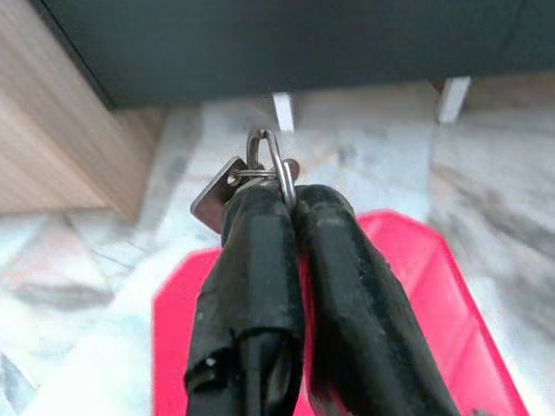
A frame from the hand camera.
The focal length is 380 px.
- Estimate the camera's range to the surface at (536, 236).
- About 764 millimeters.
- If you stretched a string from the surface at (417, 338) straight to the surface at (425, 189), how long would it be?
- About 853 millimeters.
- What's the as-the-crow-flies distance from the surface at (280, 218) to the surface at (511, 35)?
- About 749 millimeters.
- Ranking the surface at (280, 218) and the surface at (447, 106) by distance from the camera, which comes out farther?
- The surface at (447, 106).
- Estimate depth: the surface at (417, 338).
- About 62 millimeters.
